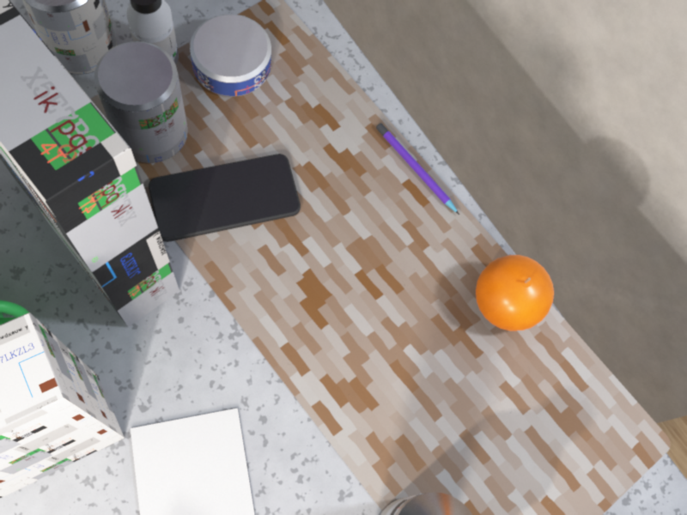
Question: please estimate depth for the can near column 231, row 55
Tell me briefly.
Answer: About 78cm from the camera.

Question: Give the 3D distance separating the box near column 78, row 172 and the spot at column 509, row 262. Tell me briefly.
Answer: Close to 41cm.

Question: Distance from camera: which is greater, the box near column 78, row 172 or the phone near column 223, row 196? Tell me briefly.
Answer: The phone is farther.

Question: What distance separates the spot at column 133, row 89 from the camera? Tell me briefly.
Answer: It's 67cm away.

Question: Does the spot at column 663, row 270 appear closer to the camera than the spot at column 116, row 108 in this picture?
Answer: no

Question: What's the depth to the spot at column 93, row 95? Tell me briefly.
Answer: Close to 79cm.

